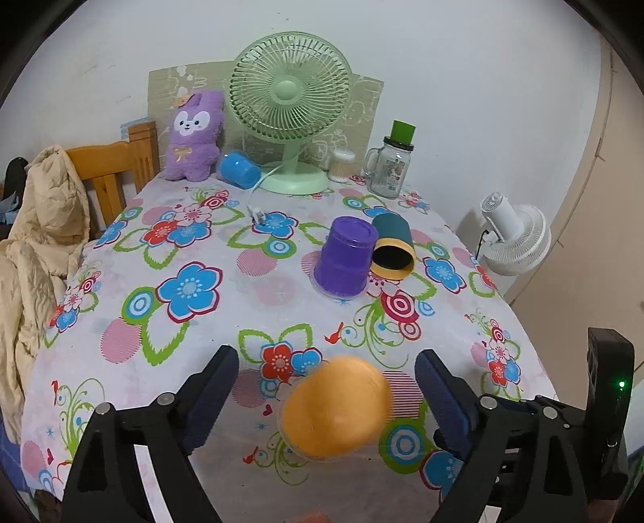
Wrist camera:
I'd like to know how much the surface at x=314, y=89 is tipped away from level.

87°.

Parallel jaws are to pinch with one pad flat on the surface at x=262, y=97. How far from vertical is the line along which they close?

85°.

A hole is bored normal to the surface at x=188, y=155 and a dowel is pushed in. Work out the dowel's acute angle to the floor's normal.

77°.

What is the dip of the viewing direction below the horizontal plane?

39°.

